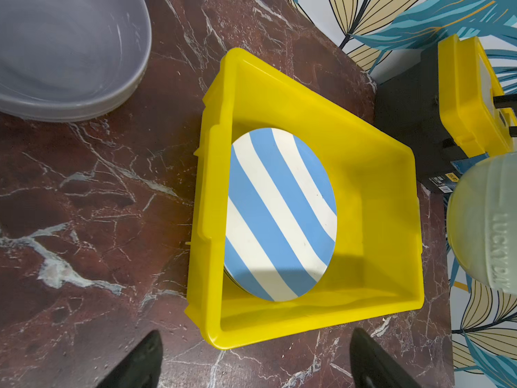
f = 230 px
lateral correction for the yellow plastic bin @ [370, 284]	right
tool tip to the blue-and-white striped plate @ [282, 209] along axis (meters)	0.207
axial distance tip to the yellow plastic bin @ [370, 284] (meters)	0.257
